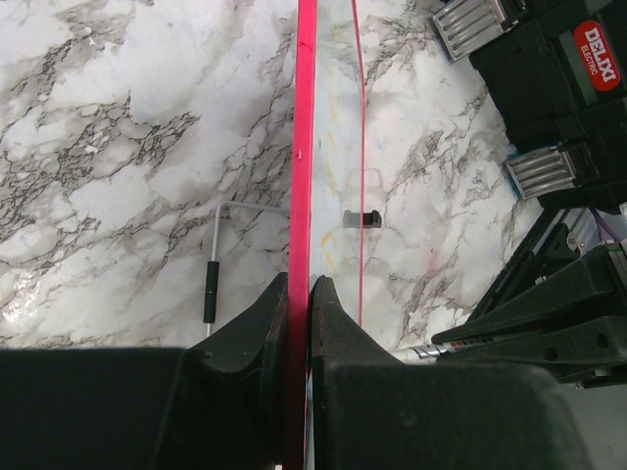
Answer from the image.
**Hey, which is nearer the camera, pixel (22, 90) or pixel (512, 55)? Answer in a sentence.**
Looking at pixel (22, 90) and pixel (512, 55), the camera sits closer to pixel (22, 90).

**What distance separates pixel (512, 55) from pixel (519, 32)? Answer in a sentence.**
Measured point to point, pixel (512, 55) and pixel (519, 32) are 40mm apart.

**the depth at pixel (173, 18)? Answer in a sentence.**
The depth at pixel (173, 18) is 333mm.

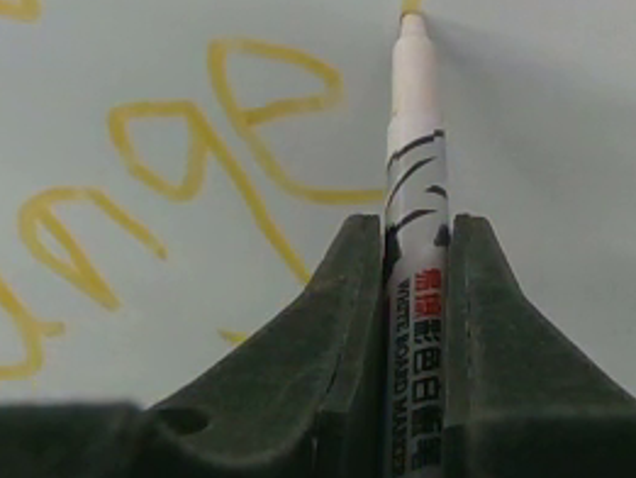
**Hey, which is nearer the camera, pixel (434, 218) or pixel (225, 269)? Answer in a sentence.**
Looking at pixel (434, 218) and pixel (225, 269), the camera sits closer to pixel (434, 218).

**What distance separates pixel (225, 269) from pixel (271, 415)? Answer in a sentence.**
Measured point to point, pixel (225, 269) and pixel (271, 415) are 135mm apart.

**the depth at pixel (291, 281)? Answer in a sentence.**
The depth at pixel (291, 281) is 217mm.

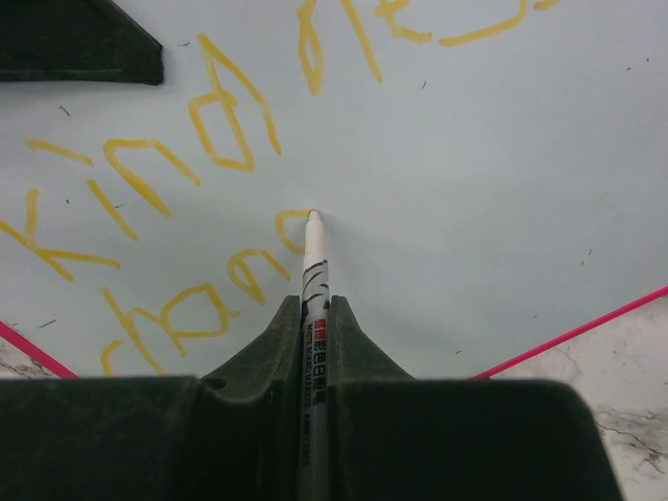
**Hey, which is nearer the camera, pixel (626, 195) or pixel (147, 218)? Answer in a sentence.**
Looking at pixel (626, 195) and pixel (147, 218), the camera sits closer to pixel (147, 218).

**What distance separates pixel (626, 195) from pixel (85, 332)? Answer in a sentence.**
Measured point to point, pixel (626, 195) and pixel (85, 332) are 279mm apart.

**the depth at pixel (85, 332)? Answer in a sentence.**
The depth at pixel (85, 332) is 195mm.

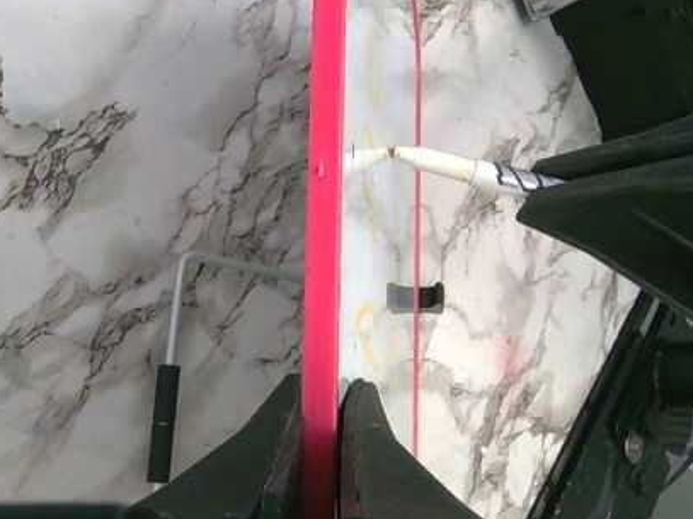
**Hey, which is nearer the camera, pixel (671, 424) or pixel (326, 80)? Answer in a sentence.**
Looking at pixel (671, 424) and pixel (326, 80), the camera sits closer to pixel (326, 80).

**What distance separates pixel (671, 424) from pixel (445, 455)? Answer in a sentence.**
Measured point to point, pixel (671, 424) and pixel (445, 455) are 316mm apart.

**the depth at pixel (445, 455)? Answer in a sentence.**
The depth at pixel (445, 455) is 424mm.

